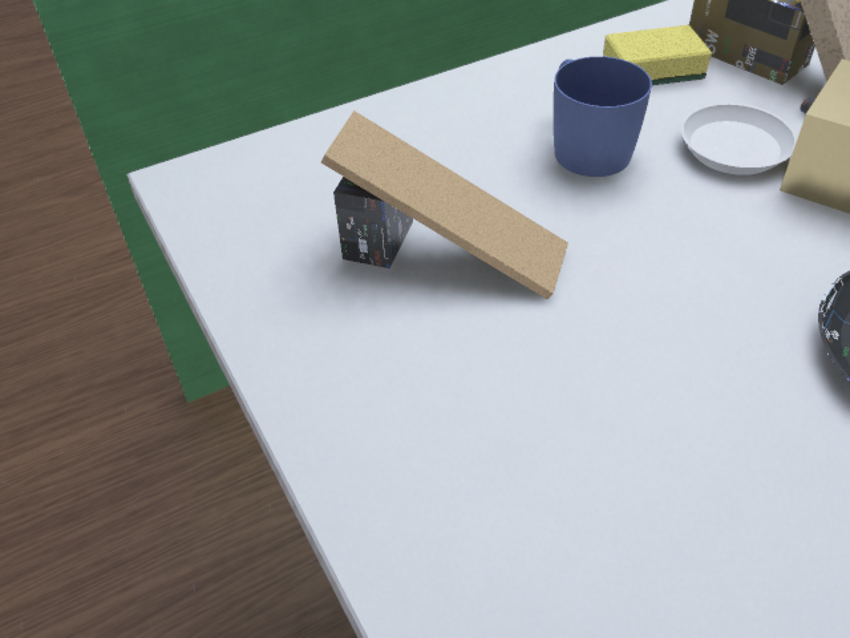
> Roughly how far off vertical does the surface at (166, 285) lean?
approximately 0°
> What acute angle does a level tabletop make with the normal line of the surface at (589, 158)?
approximately 7°
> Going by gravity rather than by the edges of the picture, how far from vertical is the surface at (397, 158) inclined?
approximately 62°
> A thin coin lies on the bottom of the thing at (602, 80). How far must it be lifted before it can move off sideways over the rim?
approximately 64 millimetres
